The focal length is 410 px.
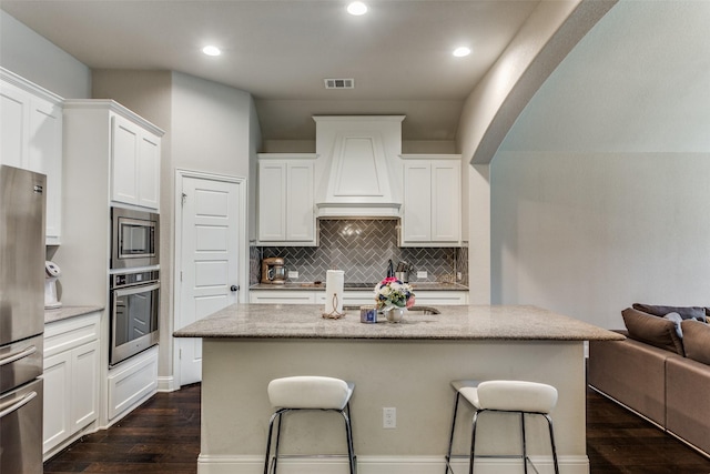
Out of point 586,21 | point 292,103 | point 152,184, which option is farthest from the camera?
point 292,103

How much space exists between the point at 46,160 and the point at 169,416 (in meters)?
2.17

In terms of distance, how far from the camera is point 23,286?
86.9 inches

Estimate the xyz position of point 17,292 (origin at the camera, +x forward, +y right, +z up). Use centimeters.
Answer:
(216, -177, -29)

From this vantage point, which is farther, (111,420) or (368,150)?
(368,150)

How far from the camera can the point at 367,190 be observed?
4781mm

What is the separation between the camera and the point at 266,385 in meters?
2.46

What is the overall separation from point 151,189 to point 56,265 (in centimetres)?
103

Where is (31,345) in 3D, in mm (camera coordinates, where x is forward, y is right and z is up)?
(2268, -1774, -596)

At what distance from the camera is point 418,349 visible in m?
2.49

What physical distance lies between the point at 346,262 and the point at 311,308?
7.00ft

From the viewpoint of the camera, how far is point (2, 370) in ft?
6.75

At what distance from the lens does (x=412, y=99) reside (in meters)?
4.78

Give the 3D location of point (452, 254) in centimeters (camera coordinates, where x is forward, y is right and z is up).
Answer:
(520, 122, -22)

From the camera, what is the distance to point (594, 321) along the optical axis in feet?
16.6

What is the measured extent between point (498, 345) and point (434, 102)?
10.6ft

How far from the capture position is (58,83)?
141 inches

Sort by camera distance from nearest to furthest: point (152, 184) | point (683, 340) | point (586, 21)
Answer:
point (586, 21)
point (683, 340)
point (152, 184)

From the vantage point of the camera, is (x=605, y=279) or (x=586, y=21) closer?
(x=586, y=21)

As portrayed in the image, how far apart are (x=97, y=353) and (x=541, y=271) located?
15.4 ft

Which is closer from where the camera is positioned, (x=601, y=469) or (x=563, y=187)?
(x=601, y=469)

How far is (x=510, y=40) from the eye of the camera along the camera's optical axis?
340cm

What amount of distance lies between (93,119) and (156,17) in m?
0.91
